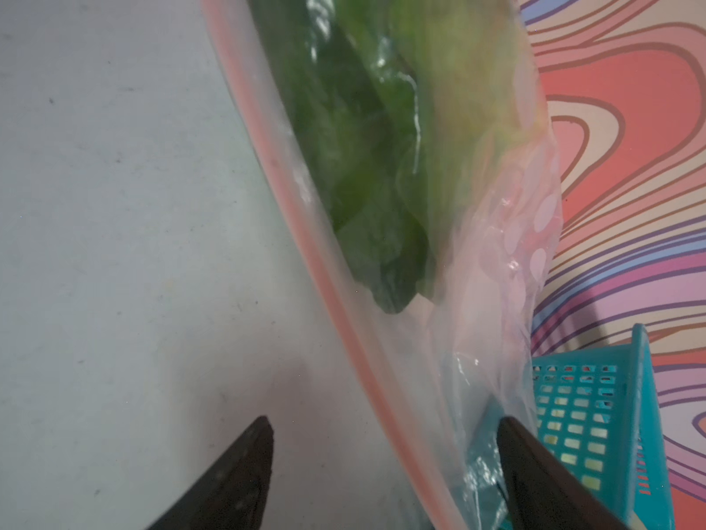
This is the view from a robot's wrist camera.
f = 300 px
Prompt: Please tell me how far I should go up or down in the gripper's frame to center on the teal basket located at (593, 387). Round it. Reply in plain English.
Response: The up/down move of the end effector in its own frame that lines it up with the teal basket located at (593, 387) is 0.07 meters down.

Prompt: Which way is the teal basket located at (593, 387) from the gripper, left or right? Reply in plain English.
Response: To line up with the teal basket, the gripper must shift right.

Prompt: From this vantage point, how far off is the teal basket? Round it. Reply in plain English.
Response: The distance from the camera to the teal basket is 0.20 meters.

